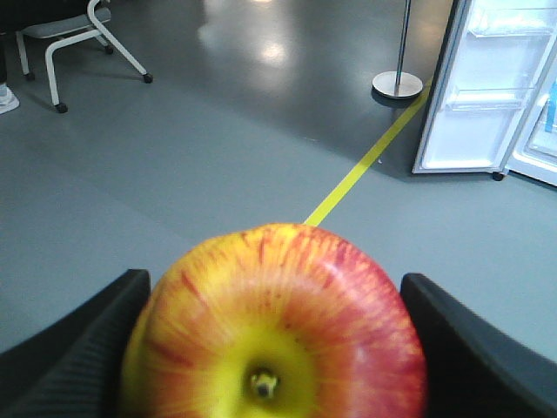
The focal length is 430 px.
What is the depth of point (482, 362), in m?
0.076
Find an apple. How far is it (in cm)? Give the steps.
Location: (277, 325)
Edges: (138, 320), (411, 320)
Apparent span = 411 - 138 = 273 px
Real span ≈ 6.0 cm
Distance = focal length × real span / apparent span = 430 × 6.0 / 273 = 9.5 cm
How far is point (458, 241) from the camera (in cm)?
161.1
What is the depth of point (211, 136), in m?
2.145
